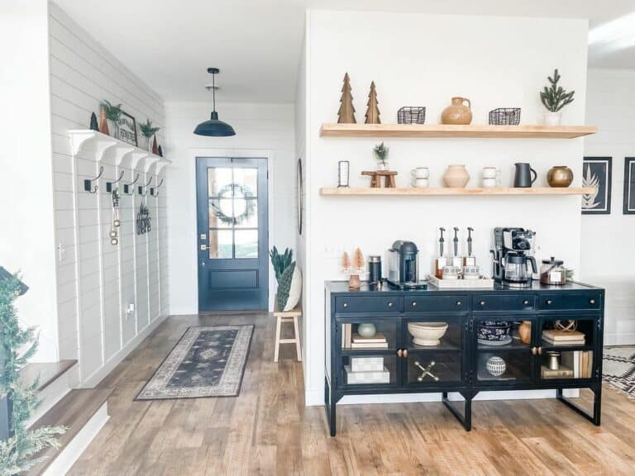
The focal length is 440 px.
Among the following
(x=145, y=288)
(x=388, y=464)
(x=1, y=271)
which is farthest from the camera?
(x=145, y=288)

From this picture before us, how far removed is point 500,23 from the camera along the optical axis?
3199mm

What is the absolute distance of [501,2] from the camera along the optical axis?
2.94 meters

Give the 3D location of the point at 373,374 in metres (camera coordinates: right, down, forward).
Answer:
(0.36, 0.88, 2.83)

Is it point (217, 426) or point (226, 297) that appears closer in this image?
point (217, 426)

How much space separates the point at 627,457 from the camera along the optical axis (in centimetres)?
254

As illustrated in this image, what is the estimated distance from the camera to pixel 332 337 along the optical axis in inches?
110

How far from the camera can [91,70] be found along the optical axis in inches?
140

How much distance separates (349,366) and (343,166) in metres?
1.33

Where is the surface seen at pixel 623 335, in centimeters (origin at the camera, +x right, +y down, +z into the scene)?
(325, 103, 468)

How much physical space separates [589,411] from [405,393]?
1339 millimetres

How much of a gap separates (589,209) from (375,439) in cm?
353

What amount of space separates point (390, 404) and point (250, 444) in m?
1.09

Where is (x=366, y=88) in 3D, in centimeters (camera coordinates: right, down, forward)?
(35, -108, 316)

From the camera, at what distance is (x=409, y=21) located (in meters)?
3.14

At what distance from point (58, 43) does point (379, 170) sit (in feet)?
7.82

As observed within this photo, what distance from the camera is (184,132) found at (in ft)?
19.0

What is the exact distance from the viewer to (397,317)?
279cm

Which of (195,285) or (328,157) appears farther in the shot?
(195,285)

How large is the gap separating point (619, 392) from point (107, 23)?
487 cm

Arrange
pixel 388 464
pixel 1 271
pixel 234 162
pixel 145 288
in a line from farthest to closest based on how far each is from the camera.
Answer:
pixel 234 162 → pixel 145 288 → pixel 388 464 → pixel 1 271

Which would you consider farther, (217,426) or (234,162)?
(234,162)

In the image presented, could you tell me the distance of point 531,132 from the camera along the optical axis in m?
3.02
